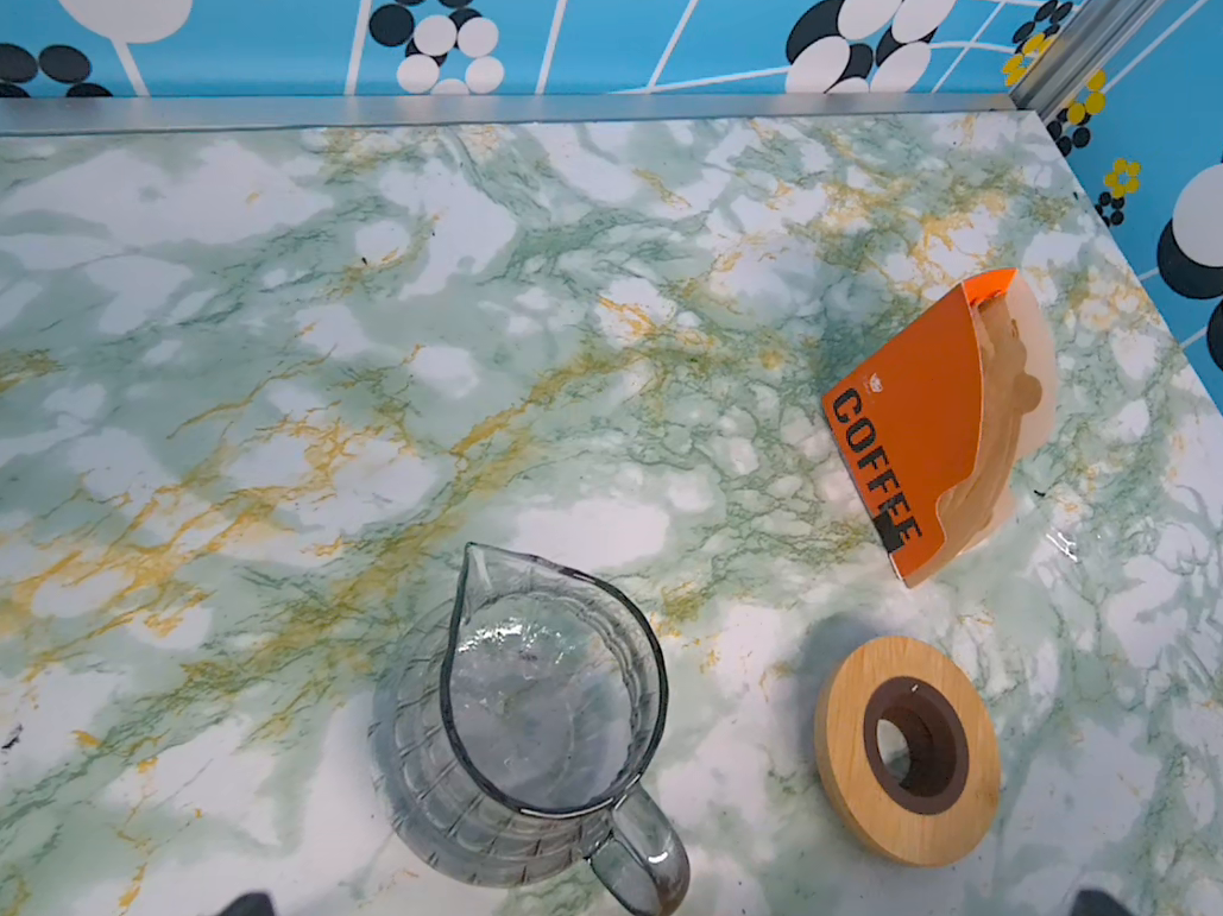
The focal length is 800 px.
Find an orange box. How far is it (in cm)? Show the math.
Pixel: (939, 415)
Edges: (896, 336), (1012, 500)
Size in pixels = sqrt((1012 - 896)^2 + (500 - 336)^2) = 201 px
True size ≈ 10.3 cm
Depth = focal length * true size / size in pixels = 800 * 10.3 / 201 = 41.0 cm
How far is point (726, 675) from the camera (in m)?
0.393
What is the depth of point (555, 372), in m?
0.423
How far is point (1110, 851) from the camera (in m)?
0.437
